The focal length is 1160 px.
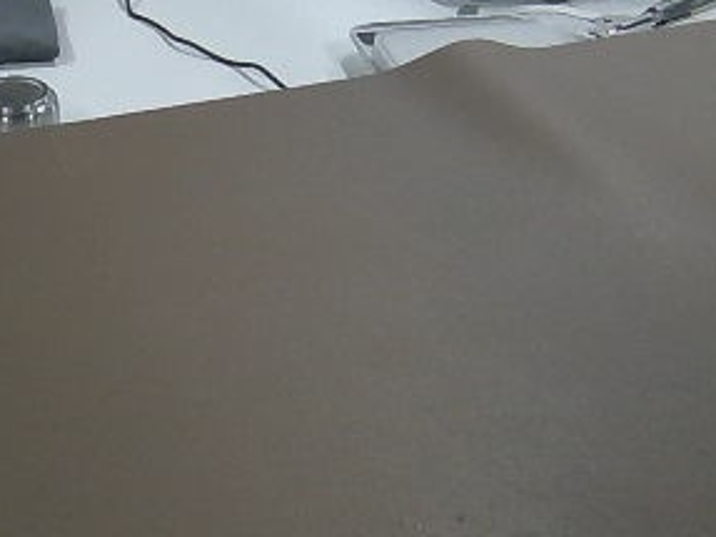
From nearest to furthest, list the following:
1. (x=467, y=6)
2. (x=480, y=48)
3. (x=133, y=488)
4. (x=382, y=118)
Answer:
(x=133, y=488) → (x=382, y=118) → (x=480, y=48) → (x=467, y=6)

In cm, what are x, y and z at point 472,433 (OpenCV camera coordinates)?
(3.9, 5.7, 40.8)

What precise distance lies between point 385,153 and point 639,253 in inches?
5.10

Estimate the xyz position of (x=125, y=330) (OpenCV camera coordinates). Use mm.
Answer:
(-89, 24, 439)

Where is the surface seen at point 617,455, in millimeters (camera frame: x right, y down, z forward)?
(87, 64, 406)

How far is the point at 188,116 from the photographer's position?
0.586 metres

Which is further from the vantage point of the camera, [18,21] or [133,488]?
[18,21]

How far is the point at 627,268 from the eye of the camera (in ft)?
1.643

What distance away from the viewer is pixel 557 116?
1.991 feet

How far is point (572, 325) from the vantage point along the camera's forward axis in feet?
1.524

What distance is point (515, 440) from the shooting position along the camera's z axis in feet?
1.336

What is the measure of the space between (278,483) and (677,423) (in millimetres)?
144

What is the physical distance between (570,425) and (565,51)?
1.047ft

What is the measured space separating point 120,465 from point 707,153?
0.345 m

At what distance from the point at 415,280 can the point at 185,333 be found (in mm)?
100

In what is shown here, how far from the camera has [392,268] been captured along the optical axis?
1.600ft

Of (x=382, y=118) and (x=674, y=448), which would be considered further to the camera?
(x=382, y=118)

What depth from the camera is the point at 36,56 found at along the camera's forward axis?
2.842 feet

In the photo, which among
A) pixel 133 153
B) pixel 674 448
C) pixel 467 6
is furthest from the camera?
pixel 467 6

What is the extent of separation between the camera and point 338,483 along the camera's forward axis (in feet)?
1.254

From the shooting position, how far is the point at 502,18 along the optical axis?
2.944 ft

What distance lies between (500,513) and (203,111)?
0.967 ft

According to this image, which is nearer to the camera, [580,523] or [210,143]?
[580,523]
